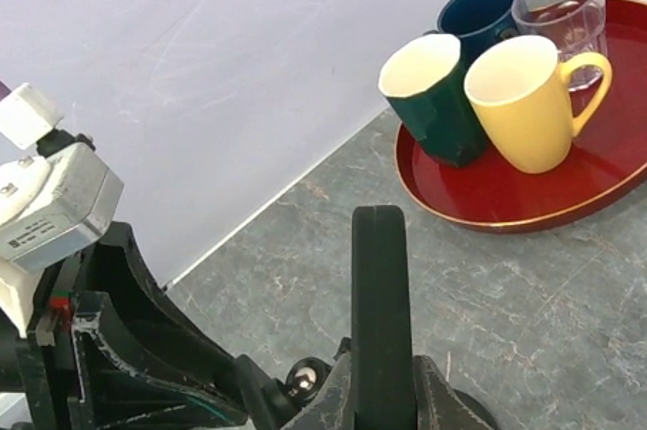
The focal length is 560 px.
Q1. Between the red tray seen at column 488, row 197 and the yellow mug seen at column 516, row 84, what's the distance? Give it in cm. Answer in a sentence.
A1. The distance from the red tray seen at column 488, row 197 to the yellow mug seen at column 516, row 84 is 11.5 centimetres.

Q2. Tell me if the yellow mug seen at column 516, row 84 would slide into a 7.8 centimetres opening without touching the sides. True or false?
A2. false

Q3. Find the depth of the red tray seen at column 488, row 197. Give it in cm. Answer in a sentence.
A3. The red tray seen at column 488, row 197 lies at roughly 54.3 centimetres from the camera.

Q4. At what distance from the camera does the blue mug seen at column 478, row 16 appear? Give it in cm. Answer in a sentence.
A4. The z-distance from the camera to the blue mug seen at column 478, row 16 is 59.1 centimetres.

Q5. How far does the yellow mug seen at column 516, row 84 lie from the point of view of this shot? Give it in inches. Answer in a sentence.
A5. The yellow mug seen at column 516, row 84 has a depth from the camera of 18.1 inches.

